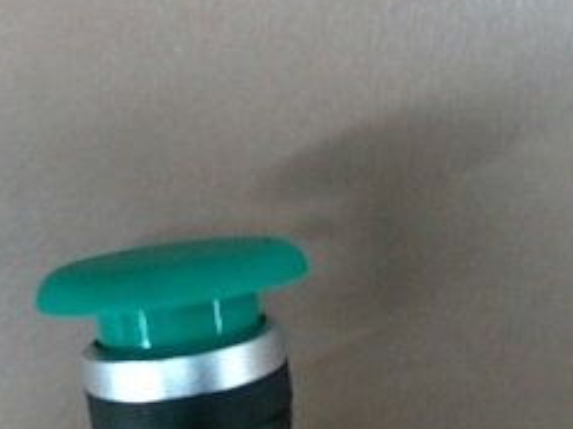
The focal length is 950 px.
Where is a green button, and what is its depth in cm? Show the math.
Pixel: (157, 298)
Edges: (43, 311), (269, 288)
Span in pixels = √((269 - 43)² + (311 - 288)²) = 227 px
Actual span ≈ 3.3 cm
Distance = focal length · actual span / span in pixels = 950 · 3.3 / 227 = 13.8 cm
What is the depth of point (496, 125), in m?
0.16
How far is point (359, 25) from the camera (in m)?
0.16
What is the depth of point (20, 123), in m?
0.17
